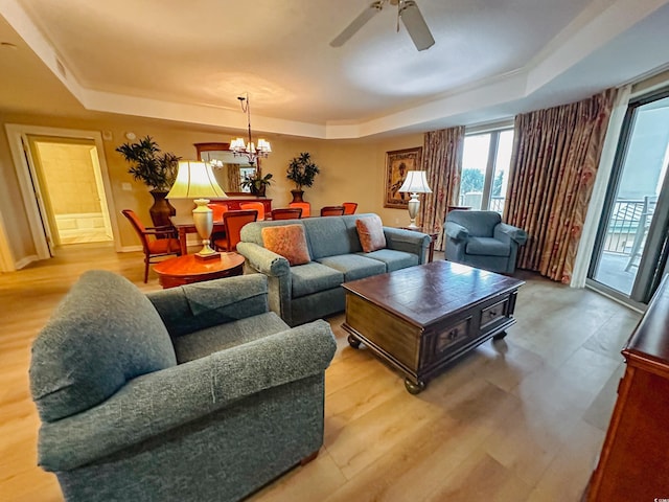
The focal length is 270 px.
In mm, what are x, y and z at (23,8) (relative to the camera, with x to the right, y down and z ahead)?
(-2428, -1889, 2127)

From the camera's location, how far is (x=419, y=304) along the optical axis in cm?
171

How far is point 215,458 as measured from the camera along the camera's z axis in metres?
0.93

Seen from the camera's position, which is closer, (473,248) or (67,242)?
(473,248)

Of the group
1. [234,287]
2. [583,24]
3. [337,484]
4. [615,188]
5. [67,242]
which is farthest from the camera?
[67,242]

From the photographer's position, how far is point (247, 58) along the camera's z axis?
2.97 metres

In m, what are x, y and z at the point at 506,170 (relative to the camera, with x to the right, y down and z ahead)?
(2.80, -1.30, 4.44)

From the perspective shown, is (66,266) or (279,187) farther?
(279,187)

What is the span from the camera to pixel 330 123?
578cm

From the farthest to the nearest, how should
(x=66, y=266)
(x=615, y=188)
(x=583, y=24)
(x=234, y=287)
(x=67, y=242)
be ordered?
(x=67, y=242) > (x=66, y=266) > (x=615, y=188) > (x=583, y=24) > (x=234, y=287)

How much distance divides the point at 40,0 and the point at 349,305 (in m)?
3.28

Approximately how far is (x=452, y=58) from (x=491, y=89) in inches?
40.0

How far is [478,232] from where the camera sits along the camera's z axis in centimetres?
402

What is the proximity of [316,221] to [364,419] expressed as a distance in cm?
206

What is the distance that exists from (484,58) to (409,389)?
3.41m

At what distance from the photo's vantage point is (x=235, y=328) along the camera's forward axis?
1.49 meters

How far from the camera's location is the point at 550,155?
11.9 feet

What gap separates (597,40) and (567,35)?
0.40m

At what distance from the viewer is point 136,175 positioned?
4.62 metres

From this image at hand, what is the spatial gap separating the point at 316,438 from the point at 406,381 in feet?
2.37

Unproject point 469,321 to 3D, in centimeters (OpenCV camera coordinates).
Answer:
(90, 47, 181)

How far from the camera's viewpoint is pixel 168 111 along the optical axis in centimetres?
431

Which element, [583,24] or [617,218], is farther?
[617,218]
